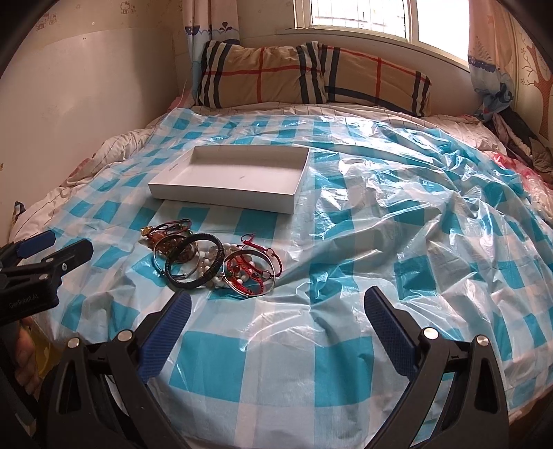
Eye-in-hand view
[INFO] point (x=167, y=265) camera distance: 240 mm
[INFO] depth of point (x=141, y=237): 293 mm
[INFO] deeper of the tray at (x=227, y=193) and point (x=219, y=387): the tray at (x=227, y=193)
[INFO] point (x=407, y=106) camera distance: 762 mm
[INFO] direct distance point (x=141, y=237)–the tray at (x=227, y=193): 161 mm
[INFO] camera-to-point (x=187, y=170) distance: 455 mm
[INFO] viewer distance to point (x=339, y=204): 321 mm
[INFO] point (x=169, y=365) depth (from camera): 129 mm
